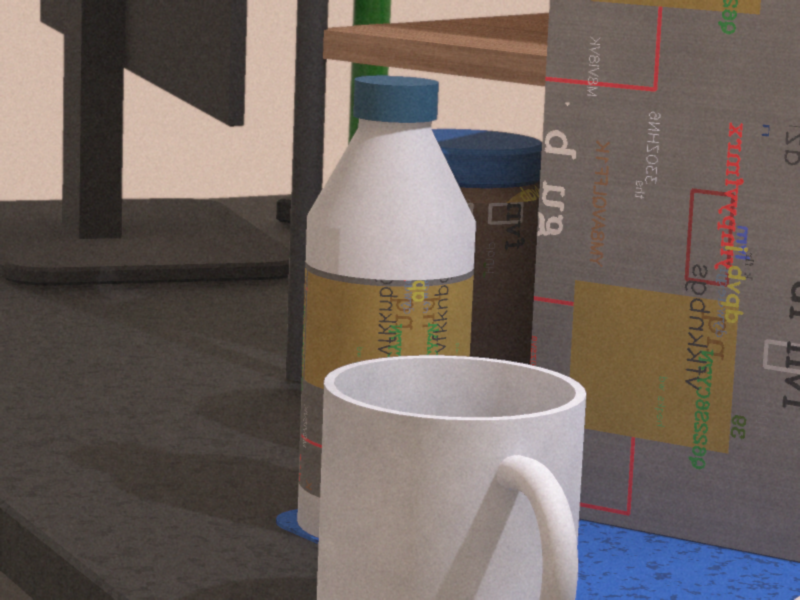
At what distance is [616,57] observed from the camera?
81.7 centimetres

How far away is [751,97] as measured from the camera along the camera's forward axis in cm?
79.5

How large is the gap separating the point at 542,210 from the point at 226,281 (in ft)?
1.490

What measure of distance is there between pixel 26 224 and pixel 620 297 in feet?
2.008

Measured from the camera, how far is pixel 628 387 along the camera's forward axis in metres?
0.836

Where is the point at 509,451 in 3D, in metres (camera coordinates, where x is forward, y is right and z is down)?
(0.667, 0.032, 0.044)

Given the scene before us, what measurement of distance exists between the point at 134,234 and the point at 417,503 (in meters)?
0.701

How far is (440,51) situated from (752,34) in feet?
0.702

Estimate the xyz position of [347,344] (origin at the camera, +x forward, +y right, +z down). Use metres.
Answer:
(0.801, -0.018, 0.016)

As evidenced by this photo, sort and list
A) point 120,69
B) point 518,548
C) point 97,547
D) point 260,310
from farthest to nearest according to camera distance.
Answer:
point 120,69 > point 260,310 > point 97,547 > point 518,548

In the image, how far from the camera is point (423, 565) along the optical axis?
0.672m

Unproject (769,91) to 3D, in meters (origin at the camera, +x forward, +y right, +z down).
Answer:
(0.791, 0.128, -0.072)

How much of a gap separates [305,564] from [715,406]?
6.21 inches

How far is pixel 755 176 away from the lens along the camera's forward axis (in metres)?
0.799

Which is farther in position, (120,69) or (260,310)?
(120,69)

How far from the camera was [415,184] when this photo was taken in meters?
0.796

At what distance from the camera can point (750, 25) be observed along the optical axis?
0.790 m

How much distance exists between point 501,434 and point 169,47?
58.8 cm

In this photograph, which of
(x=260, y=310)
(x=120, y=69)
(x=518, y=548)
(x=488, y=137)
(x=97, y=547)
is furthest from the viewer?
(x=120, y=69)

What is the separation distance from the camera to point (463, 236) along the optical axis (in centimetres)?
80.4

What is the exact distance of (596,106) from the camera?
82.4 cm

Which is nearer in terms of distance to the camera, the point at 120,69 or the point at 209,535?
the point at 209,535

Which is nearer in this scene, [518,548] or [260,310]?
[518,548]
